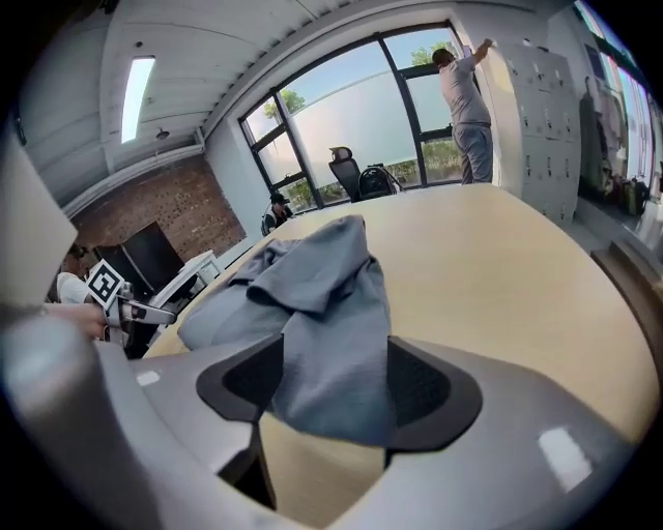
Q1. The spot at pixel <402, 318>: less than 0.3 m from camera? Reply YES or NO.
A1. YES

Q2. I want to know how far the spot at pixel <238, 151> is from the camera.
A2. around 2.08 m

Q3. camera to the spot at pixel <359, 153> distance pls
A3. around 1.88 m

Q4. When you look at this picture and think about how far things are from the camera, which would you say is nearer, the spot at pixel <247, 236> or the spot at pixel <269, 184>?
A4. the spot at pixel <269, 184>

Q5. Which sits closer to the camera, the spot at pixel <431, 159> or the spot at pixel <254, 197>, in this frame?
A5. the spot at pixel <431, 159>

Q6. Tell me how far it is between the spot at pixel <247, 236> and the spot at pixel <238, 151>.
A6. around 1.86 m

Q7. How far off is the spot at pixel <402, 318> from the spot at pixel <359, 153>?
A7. around 2.32 m

